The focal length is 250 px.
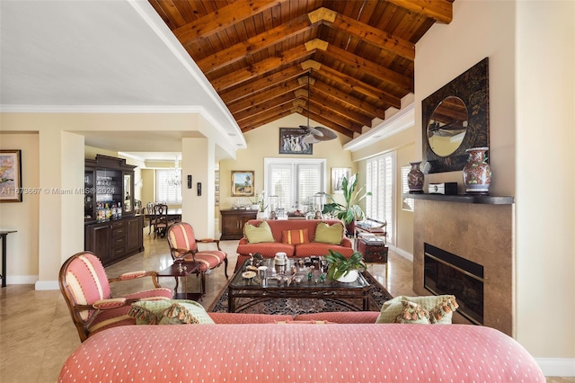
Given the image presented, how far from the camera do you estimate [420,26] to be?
3.24 m

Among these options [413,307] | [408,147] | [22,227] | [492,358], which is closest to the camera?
[492,358]

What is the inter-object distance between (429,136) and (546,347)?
225 cm

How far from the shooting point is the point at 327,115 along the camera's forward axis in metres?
7.52

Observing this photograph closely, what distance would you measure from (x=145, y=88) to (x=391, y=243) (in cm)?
587

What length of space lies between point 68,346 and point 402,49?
5160mm

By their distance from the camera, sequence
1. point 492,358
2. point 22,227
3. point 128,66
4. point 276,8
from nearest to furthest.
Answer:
point 492,358, point 128,66, point 276,8, point 22,227

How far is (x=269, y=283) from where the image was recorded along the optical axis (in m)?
2.76

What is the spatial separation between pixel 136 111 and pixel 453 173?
4.35 meters

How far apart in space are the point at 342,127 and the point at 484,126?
5.84m

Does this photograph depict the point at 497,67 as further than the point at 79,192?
No

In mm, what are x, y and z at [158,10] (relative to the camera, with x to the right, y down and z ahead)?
(-1289, -1811, 2545)

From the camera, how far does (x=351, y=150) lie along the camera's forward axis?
827cm

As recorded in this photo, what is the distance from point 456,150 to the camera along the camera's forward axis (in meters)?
2.66

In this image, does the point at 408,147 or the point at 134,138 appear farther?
the point at 408,147

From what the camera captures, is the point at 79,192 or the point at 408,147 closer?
the point at 79,192

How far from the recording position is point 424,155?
330 cm

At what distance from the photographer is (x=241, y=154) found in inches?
318

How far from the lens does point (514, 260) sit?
2.03 meters

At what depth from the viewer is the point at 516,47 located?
2018mm

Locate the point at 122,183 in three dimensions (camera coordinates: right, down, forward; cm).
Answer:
(-369, -17, 569)

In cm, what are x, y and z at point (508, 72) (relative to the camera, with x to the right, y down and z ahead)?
(181, -97, 208)

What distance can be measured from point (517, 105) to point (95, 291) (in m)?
3.75
